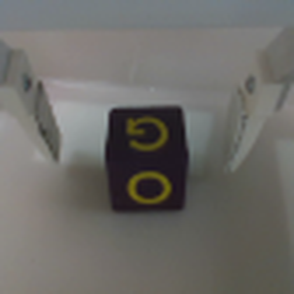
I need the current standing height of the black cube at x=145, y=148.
3.7 centimeters.
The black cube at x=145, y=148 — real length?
4.7 centimeters.
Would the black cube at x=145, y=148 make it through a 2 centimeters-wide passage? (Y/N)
N.
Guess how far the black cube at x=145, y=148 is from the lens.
15.6 centimeters.
